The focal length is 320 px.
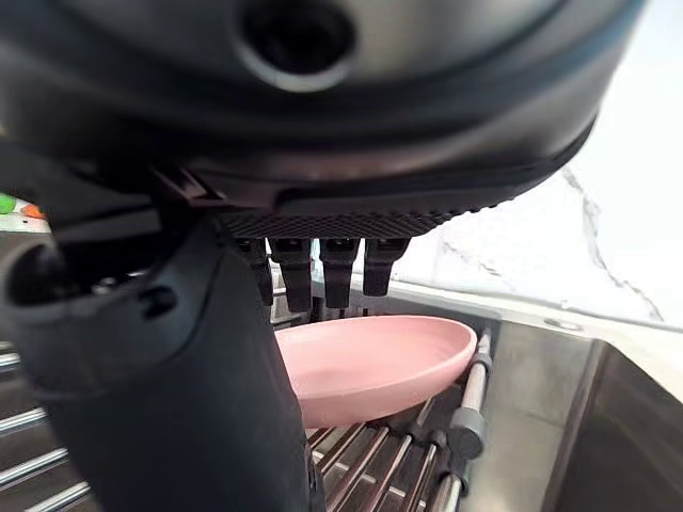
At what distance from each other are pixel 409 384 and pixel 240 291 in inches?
4.97

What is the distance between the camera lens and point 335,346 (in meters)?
0.304

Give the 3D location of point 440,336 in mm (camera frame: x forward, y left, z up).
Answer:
(277, -86, -59)

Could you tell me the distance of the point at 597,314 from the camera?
39.7 cm

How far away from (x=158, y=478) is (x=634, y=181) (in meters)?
0.504

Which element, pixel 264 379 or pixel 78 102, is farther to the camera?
pixel 264 379

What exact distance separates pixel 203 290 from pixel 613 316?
1.583 ft

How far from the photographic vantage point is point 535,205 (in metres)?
0.425

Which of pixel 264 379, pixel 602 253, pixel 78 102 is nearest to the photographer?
pixel 78 102

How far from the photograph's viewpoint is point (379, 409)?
0.518 feet

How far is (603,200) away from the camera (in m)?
0.386

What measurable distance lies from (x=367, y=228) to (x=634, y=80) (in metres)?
0.466

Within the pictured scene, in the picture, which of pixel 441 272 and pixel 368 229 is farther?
pixel 441 272

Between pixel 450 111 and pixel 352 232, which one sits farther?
pixel 352 232

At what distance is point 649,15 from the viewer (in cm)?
34.0

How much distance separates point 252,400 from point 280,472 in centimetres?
2.0

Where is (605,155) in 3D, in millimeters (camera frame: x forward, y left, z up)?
(380, -314, 134)

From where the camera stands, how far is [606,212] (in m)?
0.386

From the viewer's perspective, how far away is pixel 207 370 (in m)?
0.056

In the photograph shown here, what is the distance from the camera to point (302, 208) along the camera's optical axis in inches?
2.59

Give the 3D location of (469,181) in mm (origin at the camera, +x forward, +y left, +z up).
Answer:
(63, -25, 17)

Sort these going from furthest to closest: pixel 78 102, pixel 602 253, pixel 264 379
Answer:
1. pixel 602 253
2. pixel 264 379
3. pixel 78 102

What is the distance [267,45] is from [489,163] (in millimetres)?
42
